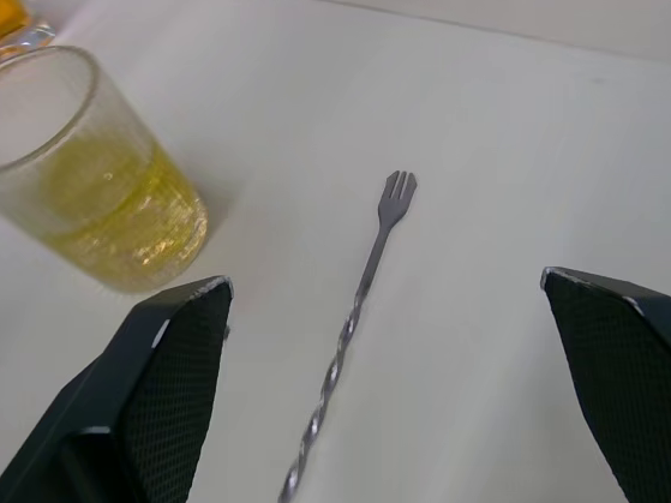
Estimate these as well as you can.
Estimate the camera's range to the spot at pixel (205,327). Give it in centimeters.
8.6 centimeters.
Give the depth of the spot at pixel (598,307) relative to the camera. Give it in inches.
3.1 inches.
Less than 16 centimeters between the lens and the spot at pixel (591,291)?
Yes.
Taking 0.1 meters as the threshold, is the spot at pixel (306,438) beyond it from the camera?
Yes.
